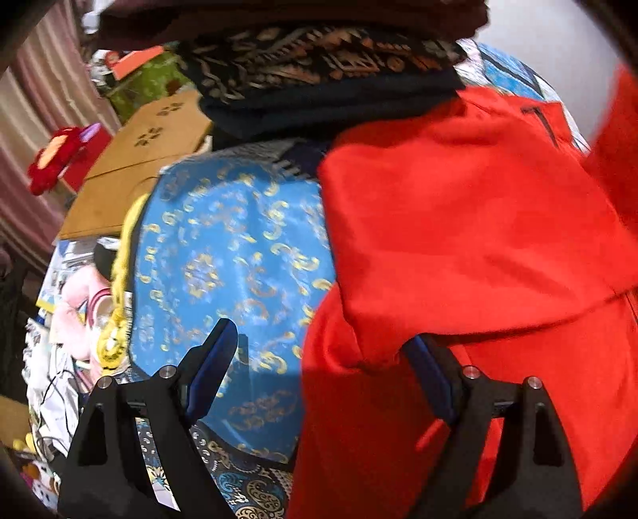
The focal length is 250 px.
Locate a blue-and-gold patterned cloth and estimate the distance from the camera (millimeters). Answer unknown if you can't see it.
(235,256), 148 millimetres
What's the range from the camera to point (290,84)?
145 millimetres
